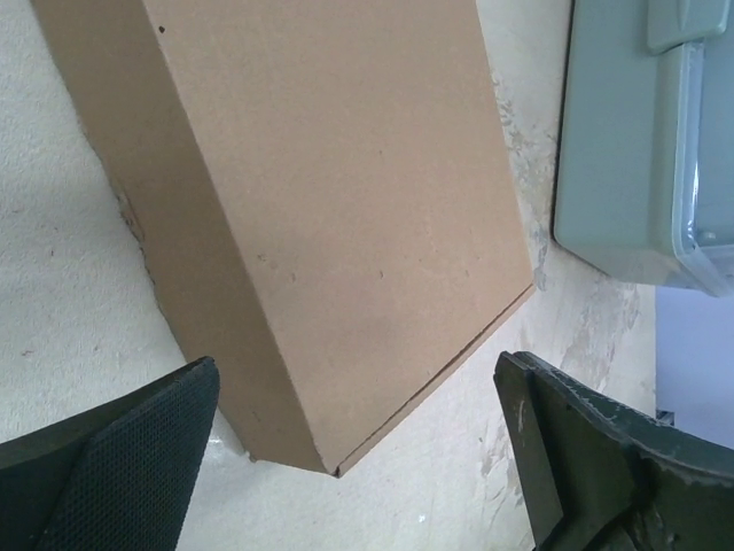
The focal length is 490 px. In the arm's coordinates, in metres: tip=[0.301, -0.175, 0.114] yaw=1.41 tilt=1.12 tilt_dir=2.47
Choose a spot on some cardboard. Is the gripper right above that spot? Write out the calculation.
Cardboard: at (293, 121)
Where the gripper would land: (288, 352)
Offset right in the image ≈ -0.002 m
Offset up in the image ≈ 0.083 m
Image right, in the arm's axes = (cos(yaw), sin(yaw)) = (cos(1.41), sin(1.41)) = (0.160, 0.987)
Image up, in the arm's axes = (-sin(yaw), cos(yaw)) = (-0.987, 0.160)
Move = offset right × image right + offset up × image up = -0.002 × (0.160, 0.987) + 0.083 × (-0.987, 0.160) = (-0.082, 0.011) m
Goal = tip + move = (0.301, -0.175) + (-0.082, 0.011) = (0.219, -0.164) m
Length of the move = √((-0.082)² + 0.011²) = 0.083 m
Lined up (within 0.02 m)? 0.083 ≥ 0.02, so no
